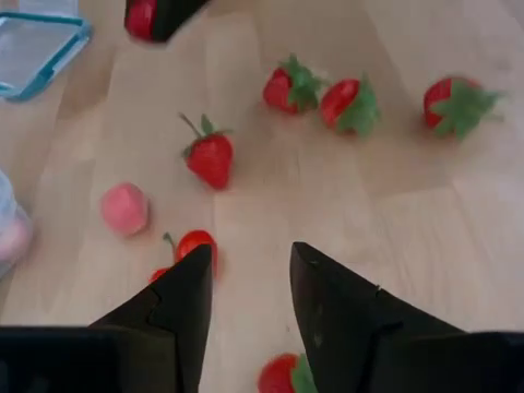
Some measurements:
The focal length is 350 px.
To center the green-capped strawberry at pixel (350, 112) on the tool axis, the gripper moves 0.069 meters right and 0.032 meters up.
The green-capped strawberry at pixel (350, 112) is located 0.147 meters from the end effector's fingertips.
